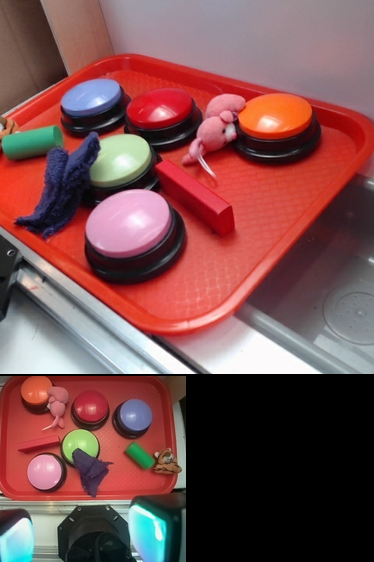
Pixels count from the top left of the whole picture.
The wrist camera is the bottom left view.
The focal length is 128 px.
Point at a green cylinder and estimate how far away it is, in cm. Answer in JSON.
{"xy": [139, 454], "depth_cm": 26.6}
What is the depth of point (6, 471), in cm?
28.9
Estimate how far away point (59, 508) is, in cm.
28.5
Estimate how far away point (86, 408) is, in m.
0.257
